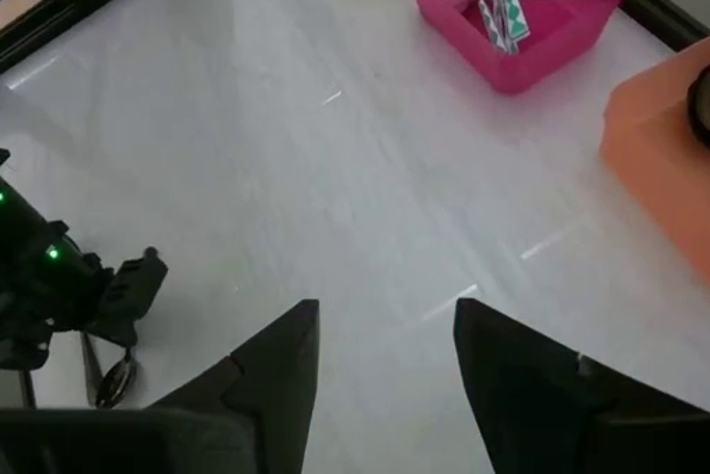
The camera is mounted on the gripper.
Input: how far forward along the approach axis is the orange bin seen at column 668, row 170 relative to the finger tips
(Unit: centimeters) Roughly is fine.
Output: 24
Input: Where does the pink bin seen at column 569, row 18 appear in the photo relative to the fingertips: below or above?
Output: above
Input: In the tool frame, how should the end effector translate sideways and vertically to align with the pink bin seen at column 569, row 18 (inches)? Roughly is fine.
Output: right 8 and up 4
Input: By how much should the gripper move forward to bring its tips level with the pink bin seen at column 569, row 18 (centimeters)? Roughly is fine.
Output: 35
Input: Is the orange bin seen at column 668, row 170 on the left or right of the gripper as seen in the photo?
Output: right
